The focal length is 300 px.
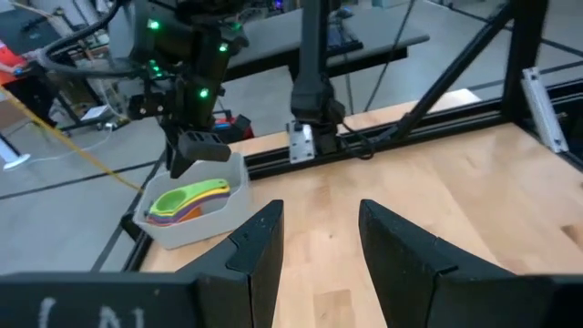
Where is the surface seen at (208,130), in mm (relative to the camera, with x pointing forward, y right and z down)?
(372, -108, -46)

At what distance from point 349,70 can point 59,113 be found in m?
4.44

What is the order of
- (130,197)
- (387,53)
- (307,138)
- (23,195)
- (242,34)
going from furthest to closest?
(23,195), (130,197), (387,53), (307,138), (242,34)

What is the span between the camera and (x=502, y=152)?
50.8 cm

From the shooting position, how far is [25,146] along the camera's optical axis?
3.91 meters

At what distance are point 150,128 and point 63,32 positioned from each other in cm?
162.2

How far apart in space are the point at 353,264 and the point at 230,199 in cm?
22.2

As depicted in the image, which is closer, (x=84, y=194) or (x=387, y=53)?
(x=387, y=53)

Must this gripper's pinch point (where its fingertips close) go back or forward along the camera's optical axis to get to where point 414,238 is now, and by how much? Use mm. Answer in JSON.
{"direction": "back", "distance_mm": 35}

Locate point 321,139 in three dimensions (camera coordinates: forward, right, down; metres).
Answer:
(0.598, 0.055, -0.055)

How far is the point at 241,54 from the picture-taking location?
0.95 metres

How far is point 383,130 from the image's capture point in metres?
0.62

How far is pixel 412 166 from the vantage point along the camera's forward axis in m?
0.54

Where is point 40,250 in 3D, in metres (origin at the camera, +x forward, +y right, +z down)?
(2.024, -1.757, 0.577)

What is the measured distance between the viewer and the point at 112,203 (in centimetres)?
228.3

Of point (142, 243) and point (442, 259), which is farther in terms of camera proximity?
point (142, 243)

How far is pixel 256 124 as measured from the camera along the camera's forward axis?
8.607 feet

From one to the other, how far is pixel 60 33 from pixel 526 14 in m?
4.57

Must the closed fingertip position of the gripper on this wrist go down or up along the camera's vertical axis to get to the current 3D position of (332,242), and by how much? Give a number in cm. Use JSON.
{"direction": "down", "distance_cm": 9.6}

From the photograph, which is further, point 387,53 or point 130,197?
point 130,197

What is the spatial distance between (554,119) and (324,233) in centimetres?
42.9

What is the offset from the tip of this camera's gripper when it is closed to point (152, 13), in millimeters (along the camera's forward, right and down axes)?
(171, -146, -167)

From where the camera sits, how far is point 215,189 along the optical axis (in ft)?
1.74

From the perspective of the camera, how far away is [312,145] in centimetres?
63.2

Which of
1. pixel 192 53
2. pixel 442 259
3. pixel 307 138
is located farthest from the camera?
pixel 307 138

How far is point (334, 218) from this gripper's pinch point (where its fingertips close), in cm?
38.6

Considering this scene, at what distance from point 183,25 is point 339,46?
70.7 cm
